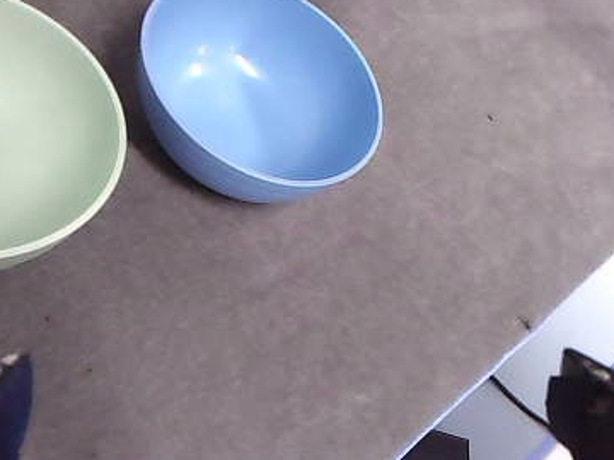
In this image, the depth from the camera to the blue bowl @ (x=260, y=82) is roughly 46 centimeters.
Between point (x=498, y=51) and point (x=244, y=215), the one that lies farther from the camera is point (x=498, y=51).
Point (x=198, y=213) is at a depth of 41 centimeters.
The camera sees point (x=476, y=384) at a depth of 43 centimeters.
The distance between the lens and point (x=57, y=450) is 32 centimeters.
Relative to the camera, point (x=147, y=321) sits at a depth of 36 centimeters.
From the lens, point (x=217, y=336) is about 38 centimeters away.
